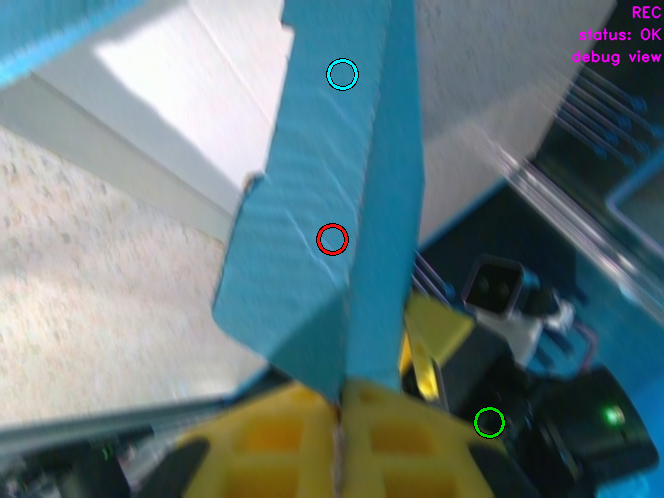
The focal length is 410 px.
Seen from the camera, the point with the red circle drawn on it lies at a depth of 7.7 cm.
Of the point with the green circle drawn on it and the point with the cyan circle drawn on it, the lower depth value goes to the point with the cyan circle drawn on it.
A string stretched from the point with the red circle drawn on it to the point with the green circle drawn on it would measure 21.4 cm.
